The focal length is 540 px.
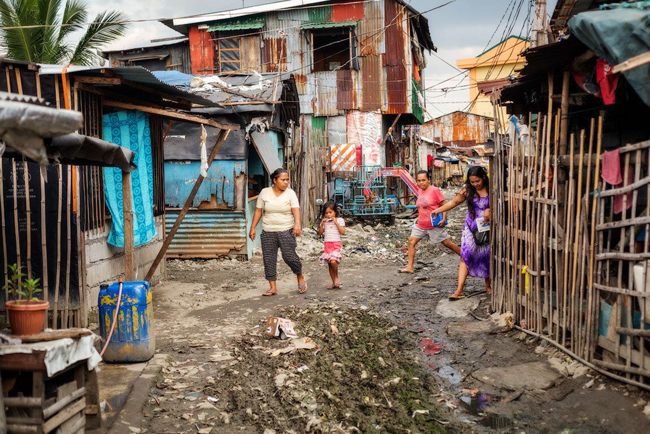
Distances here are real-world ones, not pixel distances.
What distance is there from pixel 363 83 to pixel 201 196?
1035 centimetres

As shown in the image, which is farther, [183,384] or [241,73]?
[241,73]

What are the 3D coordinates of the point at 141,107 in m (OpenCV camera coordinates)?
(-2.33, -1.39, 6.83)

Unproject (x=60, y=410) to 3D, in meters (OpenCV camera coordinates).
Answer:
(-1.60, 1.17, 3.25)

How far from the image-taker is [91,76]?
241 inches

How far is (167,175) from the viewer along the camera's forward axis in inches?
452

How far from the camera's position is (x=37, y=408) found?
3057 mm

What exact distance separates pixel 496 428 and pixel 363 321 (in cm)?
306

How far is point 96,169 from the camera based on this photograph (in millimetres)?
6770

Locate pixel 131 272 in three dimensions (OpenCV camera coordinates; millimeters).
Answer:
(-1939, 556, 5383)

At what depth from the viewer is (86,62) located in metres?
15.2

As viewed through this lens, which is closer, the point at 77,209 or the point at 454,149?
the point at 77,209

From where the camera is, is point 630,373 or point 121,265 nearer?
point 630,373

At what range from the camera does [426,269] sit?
10875 millimetres

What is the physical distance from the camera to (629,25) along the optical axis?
351 cm

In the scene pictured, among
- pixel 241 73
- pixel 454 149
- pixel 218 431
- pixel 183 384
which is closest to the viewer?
pixel 218 431

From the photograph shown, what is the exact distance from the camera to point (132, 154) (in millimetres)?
5215

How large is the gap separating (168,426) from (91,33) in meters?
13.5

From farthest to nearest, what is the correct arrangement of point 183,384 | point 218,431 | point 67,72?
point 67,72, point 183,384, point 218,431

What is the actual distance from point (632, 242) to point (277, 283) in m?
6.34

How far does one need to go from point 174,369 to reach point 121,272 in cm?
292

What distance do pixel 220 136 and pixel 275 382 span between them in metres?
4.40

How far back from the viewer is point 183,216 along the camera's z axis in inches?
307
